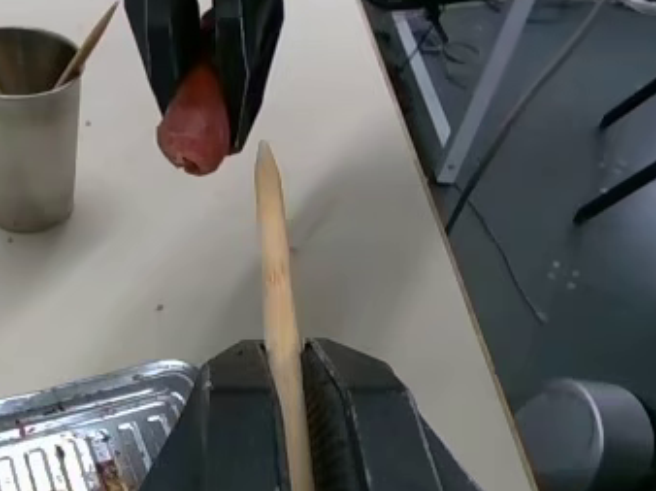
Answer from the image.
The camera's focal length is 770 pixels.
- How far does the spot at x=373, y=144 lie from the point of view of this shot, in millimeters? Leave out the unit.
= 477
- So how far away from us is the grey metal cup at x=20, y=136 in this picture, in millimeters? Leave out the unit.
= 337
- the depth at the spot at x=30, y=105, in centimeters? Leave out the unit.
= 32.7
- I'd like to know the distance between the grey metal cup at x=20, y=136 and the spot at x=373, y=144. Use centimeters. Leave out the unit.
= 21.6
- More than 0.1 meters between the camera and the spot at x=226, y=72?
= Yes.
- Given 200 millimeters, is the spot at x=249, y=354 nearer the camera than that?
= Yes.
